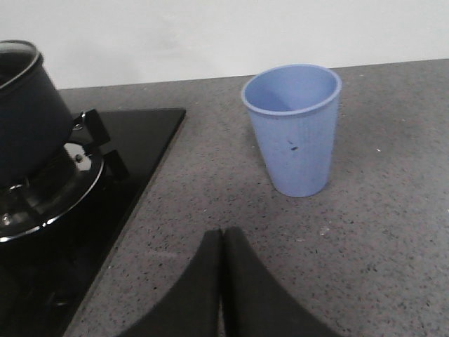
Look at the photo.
Q: The cup at (x=290, y=101): how long (cm)? Return JSON.
A: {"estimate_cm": 12.1}
